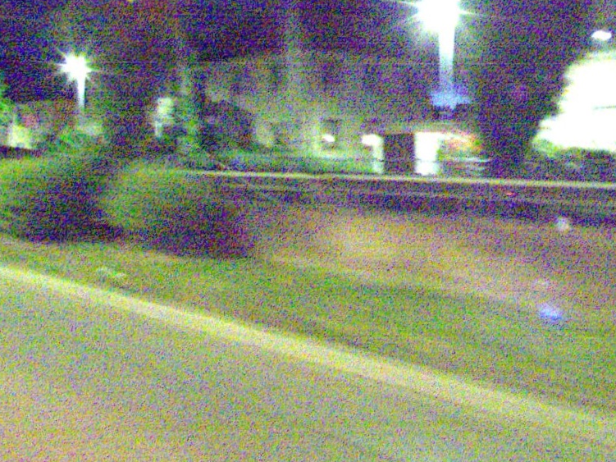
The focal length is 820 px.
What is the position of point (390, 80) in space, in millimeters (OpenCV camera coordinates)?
(4254, -7620, 42277)

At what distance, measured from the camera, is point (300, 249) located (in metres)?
9.16

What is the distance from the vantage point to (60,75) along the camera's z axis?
243 feet

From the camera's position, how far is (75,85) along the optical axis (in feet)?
202

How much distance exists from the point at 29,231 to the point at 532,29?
32.5ft

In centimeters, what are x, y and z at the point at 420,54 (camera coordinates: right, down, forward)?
(605, -928, 4373)

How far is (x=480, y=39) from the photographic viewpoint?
17.3 m

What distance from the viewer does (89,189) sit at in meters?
12.3

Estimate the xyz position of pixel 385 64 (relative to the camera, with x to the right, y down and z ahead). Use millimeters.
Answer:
(3931, -8335, 41975)

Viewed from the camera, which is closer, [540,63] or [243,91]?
[540,63]

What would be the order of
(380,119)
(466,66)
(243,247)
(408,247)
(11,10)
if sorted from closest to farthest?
(408,247), (243,247), (466,66), (11,10), (380,119)

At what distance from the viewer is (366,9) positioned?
4357 cm

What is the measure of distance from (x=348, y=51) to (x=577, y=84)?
24.7 metres

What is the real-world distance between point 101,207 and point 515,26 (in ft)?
29.6

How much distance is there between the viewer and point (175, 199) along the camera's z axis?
10096 mm

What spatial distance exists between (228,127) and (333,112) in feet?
23.7

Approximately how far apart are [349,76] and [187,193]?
31.6 metres

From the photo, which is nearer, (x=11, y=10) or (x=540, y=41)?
(x=540, y=41)

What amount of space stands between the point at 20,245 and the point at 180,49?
3.42 meters

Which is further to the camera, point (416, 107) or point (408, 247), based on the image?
point (416, 107)

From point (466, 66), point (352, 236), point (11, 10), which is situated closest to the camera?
point (352, 236)

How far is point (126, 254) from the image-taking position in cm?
1053

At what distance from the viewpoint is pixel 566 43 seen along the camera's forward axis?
646 inches
